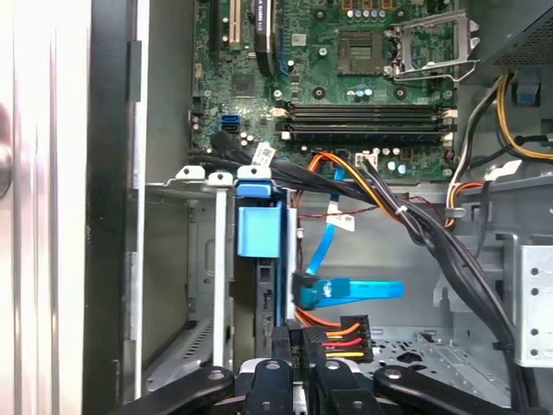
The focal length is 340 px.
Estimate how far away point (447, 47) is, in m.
0.32
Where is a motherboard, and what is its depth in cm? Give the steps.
Position in the image: (292, 77)
Edge pixels: (194, 91), (454, 91)
Size in pixels = 454 − 194 = 260 px
Real size ≈ 24.4 cm
Distance = focal length × real size ÷ size in pixels = 340 × 24.4 ÷ 260 = 31.9 cm
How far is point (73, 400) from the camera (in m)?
0.35
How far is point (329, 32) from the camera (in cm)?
32.3
